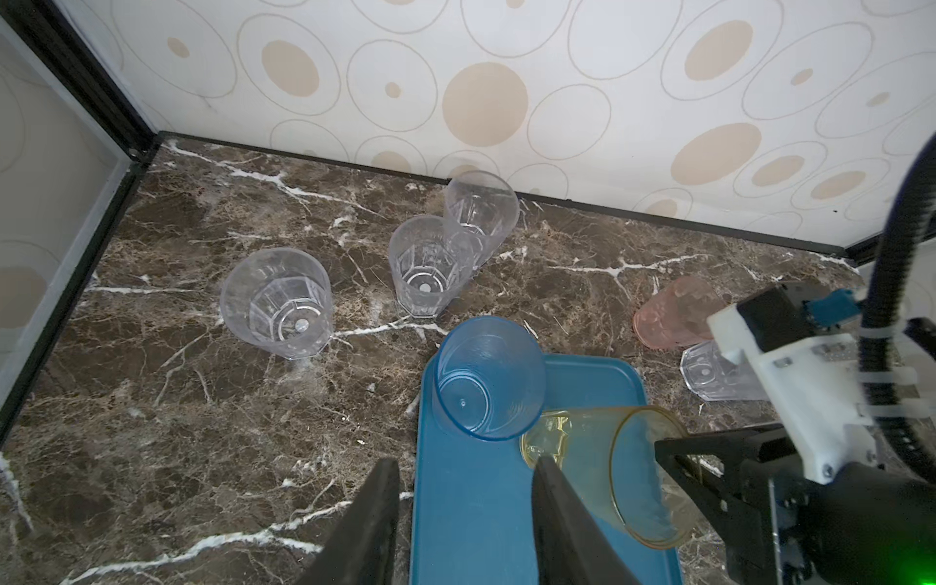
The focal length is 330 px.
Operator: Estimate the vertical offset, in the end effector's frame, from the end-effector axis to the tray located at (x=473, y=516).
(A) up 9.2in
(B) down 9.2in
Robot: (B) down 9.2in
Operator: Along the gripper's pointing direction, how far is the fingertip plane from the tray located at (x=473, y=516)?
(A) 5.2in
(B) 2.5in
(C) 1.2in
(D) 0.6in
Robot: (A) 5.2in
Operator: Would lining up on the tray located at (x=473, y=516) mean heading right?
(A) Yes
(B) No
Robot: (A) Yes
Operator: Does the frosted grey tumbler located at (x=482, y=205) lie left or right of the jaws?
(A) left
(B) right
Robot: (B) right
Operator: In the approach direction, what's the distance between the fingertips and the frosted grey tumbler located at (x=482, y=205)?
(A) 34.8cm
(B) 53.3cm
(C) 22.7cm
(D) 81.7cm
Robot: (A) 34.8cm
